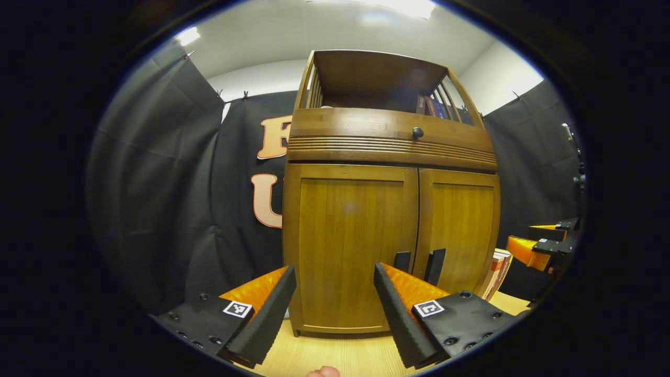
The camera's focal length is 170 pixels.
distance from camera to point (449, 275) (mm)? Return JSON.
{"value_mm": 306}
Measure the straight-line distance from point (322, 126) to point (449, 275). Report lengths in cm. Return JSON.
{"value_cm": 52.7}
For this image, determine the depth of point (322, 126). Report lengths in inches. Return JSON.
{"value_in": 13.6}
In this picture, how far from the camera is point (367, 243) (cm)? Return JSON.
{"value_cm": 32.3}
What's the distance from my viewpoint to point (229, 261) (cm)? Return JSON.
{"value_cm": 75.9}
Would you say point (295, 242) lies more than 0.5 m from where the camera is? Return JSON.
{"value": false}
